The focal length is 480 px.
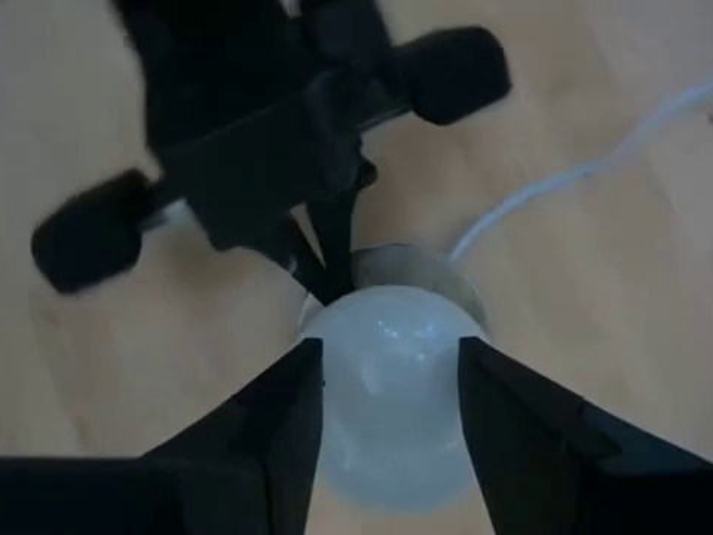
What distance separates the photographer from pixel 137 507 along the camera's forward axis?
0.035 m

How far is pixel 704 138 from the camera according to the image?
0.819 ft

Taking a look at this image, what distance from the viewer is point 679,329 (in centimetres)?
25.0

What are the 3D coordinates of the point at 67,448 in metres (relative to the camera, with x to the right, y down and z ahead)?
(-0.163, 0.102, 0.263)

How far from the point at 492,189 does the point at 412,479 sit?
0.179 meters

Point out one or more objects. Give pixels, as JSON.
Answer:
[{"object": "thin white cord", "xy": [569, 177]}]

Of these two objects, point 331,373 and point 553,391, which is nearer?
point 553,391

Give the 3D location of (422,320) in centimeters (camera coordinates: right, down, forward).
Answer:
(1.5, 1.2, 11.1)

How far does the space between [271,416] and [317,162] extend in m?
0.076

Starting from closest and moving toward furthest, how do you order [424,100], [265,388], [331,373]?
1. [265,388]
2. [331,373]
3. [424,100]

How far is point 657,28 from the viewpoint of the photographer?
0.824 ft

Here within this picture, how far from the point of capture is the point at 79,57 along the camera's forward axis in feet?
0.865

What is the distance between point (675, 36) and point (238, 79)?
0.247m

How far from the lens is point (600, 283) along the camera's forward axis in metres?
0.252

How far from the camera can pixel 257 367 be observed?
259mm

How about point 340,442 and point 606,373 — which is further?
point 606,373

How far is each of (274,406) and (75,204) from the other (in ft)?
0.449

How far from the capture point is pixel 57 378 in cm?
26.3
